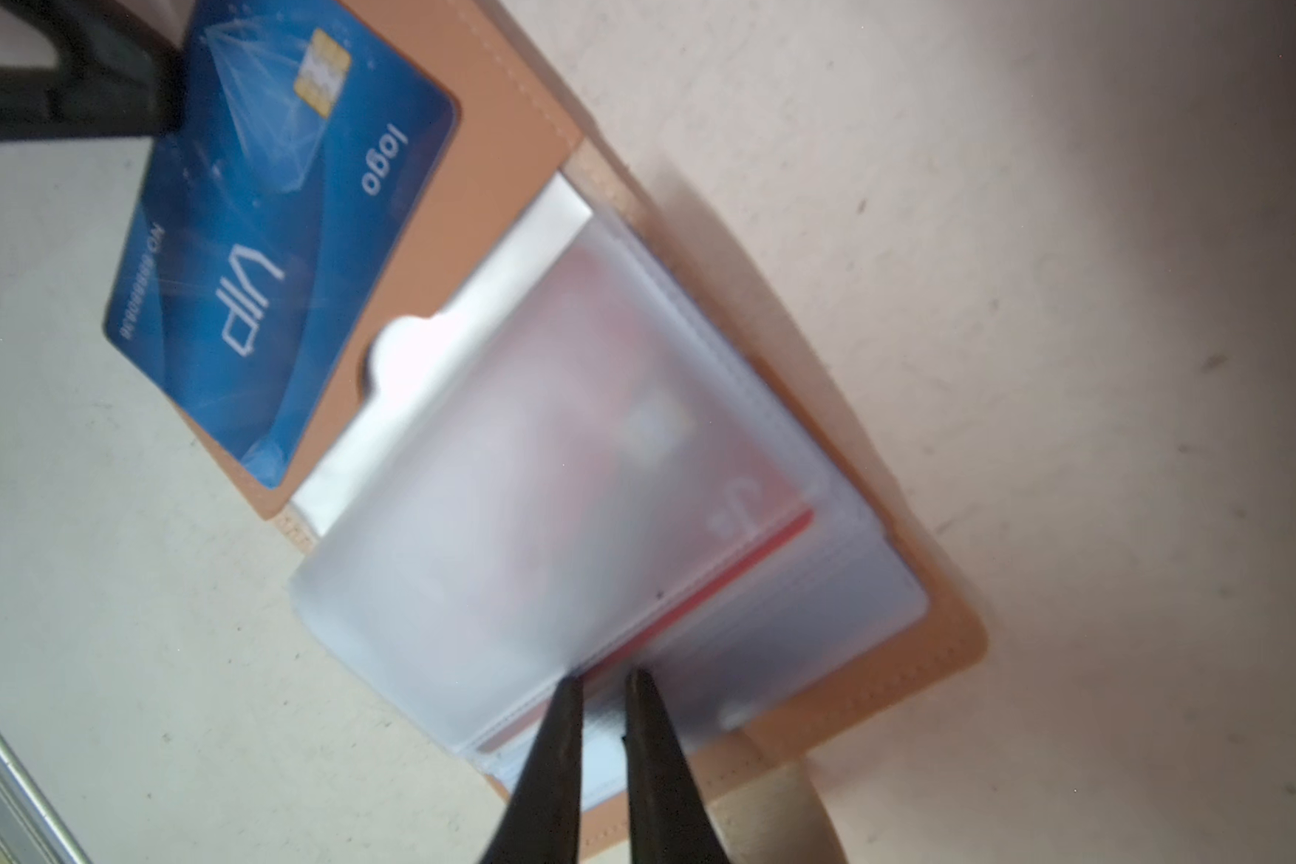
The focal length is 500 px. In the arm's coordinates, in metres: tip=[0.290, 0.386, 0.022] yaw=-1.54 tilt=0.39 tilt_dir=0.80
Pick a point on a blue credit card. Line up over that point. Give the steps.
Blue credit card: at (280, 194)
Where the gripper would land: (602, 695)
Offset right in the image ≈ -0.061 m
Offset up in the image ≈ 0.089 m
Image right, in the arm's axes = (cos(yaw), sin(yaw)) = (cos(-1.54), sin(-1.54)) = (0.031, -1.000)
Image up, in the arm's axes = (-sin(yaw), cos(yaw)) = (1.000, 0.031)
Move = offset right · image right + offset up · image up = -0.061 · (0.031, -1.000) + 0.089 · (1.000, 0.031) = (0.087, 0.064) m
New position = tip + move = (0.290, 0.386) + (0.087, 0.064) = (0.377, 0.450) m
Distance to move = √(0.087² + 0.064²) = 0.108 m
Lined up already (within 0.02 m)? 0.108 ≥ 0.02, so no
